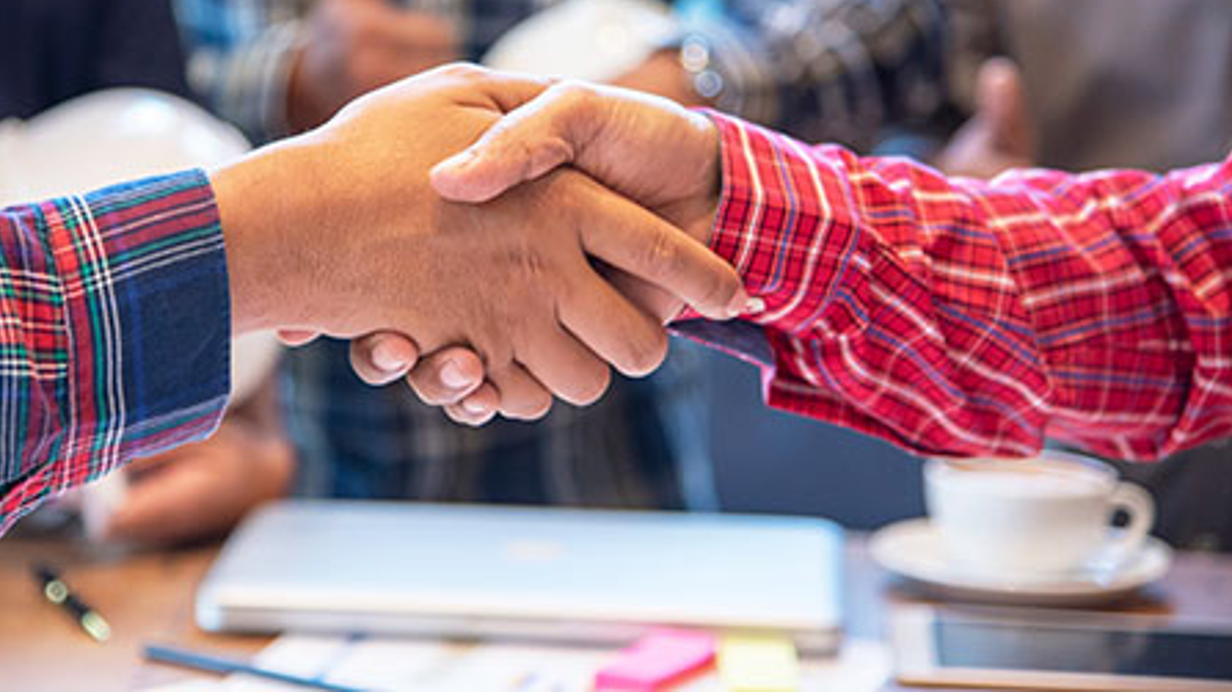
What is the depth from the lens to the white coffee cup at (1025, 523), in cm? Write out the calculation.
Opposite edges: (930, 523), (1154, 508)
Actual span across the line of sight ≈ 15.7 cm
Span in pixels = √((1154 − 930)² + (523 − 508)²) = 225 px
Focal length ≈ 1990 px
Distance = focal length × actual span ÷ span in pixels = 1990 × 15.7 ÷ 225 = 138.9 cm
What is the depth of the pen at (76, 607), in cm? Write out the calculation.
Opposite edges: (33, 567), (106, 639)
Actual span across the line of sight ≈ 6.9 cm
Span in pixels = √((106 − 33)² + (639 − 567)²) = 103 px
Distance = focal length × actual span ÷ span in pixels = 1990 × 6.9 ÷ 103 = 133.3 cm
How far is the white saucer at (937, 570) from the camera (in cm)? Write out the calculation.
Opposite edges: (867, 549), (1167, 574)
Actual span across the line of sight ≈ 20.8 cm
Span in pixels = √((1167 − 867)² + (574 − 549)²) = 301 px
Distance = focal length × actual span ÷ span in pixels = 1990 × 20.8 ÷ 301 = 137.5 cm
